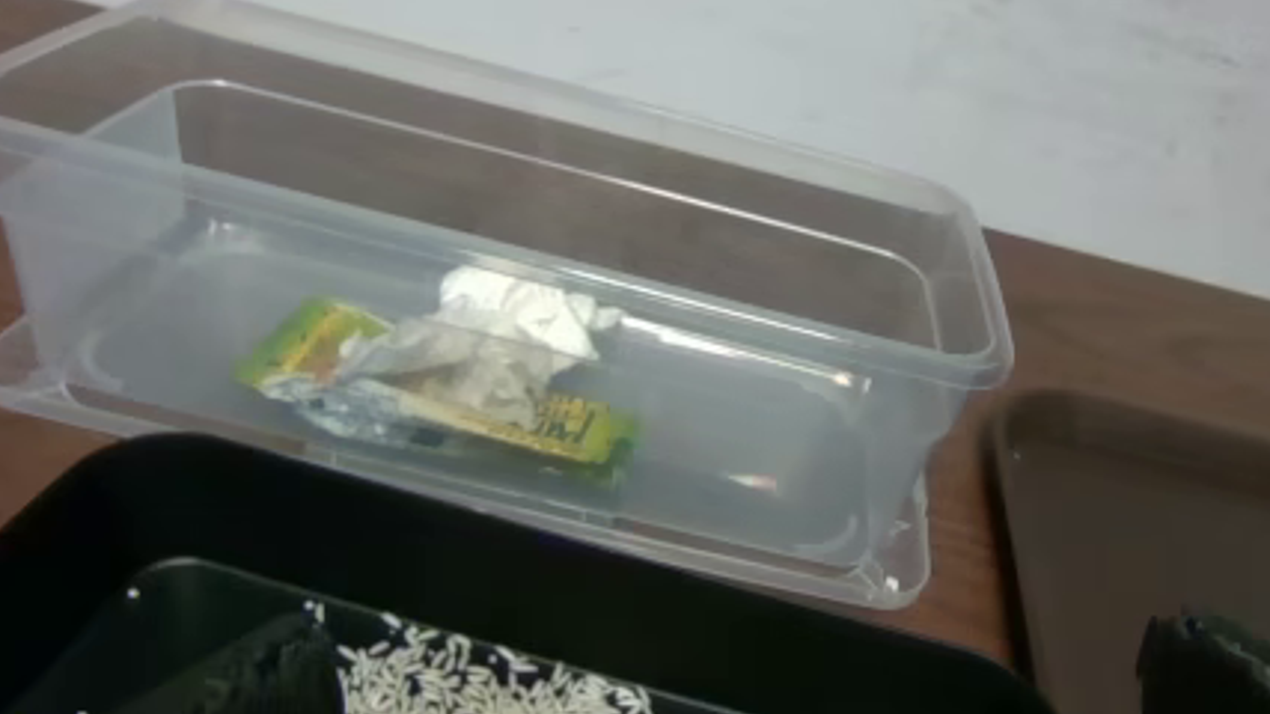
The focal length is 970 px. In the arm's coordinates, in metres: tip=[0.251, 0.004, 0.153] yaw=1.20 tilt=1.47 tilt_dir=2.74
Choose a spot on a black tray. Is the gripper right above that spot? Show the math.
Black tray: at (19, 623)
Going straight down, the gripper lands: below the picture
Gap right in the picture ≈ -0.141 m
Gap up in the picture ≈ 0.095 m
Picture right, in the arm's axes = (cos(yaw), sin(yaw)) = (cos(1.20), sin(1.20)) = (0.362, 0.932)
Picture up, in the arm's axes = (-sin(yaw), cos(yaw)) = (-0.932, 0.362)
Move = gap right × picture right + gap up × picture up = -0.141 × (0.362, 0.932) + 0.095 × (-0.932, 0.362) = (-0.140, -0.097) m
New position = tip + move = (0.251, 0.004) + (-0.140, -0.097) = (0.111, -0.093) m
Length of the move = √((-0.140)² + (-0.097)²) = 0.170 m
Lined up (within 0.02 m)? 0.170 ≥ 0.02, so no
